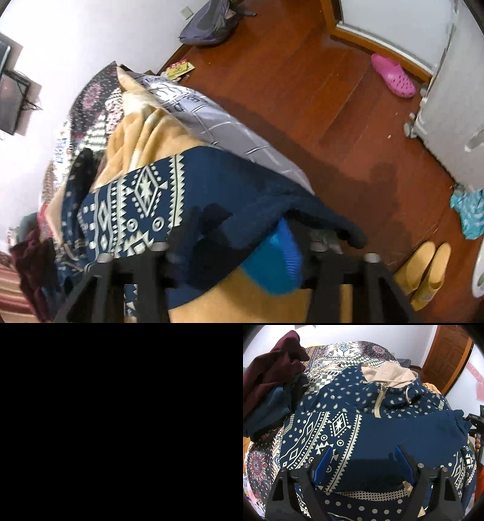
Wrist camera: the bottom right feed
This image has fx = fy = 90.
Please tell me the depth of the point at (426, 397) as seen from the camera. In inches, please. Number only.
8.7
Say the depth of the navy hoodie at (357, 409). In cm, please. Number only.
19.8
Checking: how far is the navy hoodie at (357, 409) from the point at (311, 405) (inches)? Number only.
4.2
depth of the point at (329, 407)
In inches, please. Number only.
7.1
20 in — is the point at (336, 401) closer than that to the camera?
yes
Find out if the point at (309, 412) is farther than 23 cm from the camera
no
